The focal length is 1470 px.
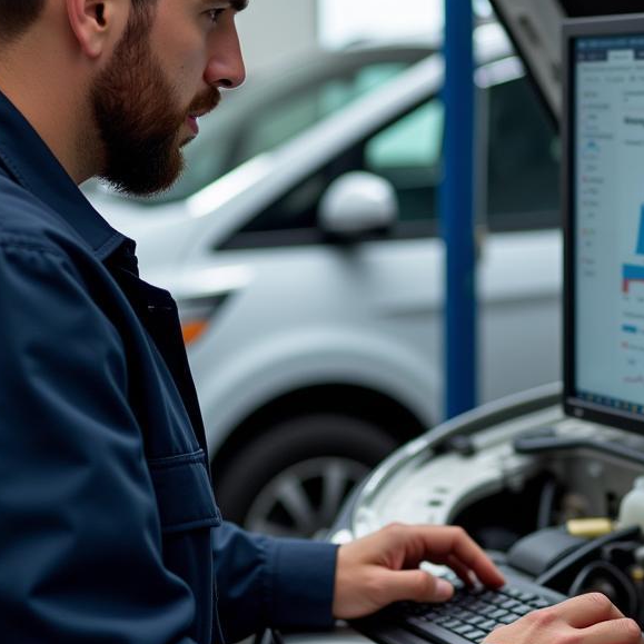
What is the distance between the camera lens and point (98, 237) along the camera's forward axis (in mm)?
1388

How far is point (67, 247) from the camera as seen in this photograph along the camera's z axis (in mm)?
1254

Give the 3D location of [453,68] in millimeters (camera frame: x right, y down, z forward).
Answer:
(307, -595, 3428)

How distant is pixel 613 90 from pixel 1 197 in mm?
898

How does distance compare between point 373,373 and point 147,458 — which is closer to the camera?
point 147,458

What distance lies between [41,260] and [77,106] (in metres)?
0.26

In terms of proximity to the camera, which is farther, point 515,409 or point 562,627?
point 515,409

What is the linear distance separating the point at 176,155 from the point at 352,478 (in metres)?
2.59

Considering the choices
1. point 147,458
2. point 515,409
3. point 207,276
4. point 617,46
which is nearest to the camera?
point 147,458

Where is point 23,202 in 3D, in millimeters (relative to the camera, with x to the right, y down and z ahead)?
(-253, -101, 1262)

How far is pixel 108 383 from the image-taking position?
1.20 m

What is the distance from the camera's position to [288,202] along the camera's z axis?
4057 millimetres

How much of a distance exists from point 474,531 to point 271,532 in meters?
1.87

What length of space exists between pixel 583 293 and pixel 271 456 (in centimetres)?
209

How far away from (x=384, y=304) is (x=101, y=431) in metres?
2.90

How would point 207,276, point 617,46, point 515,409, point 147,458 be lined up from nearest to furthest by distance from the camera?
point 147,458
point 617,46
point 515,409
point 207,276

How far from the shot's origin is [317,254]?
404cm

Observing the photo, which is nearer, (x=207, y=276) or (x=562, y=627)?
(x=562, y=627)

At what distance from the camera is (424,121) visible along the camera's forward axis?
13.9ft

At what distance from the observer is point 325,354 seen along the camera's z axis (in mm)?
3950

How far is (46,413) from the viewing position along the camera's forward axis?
115 cm

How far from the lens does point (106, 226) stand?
1401mm

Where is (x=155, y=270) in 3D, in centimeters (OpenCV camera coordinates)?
(-44, -13, 388)
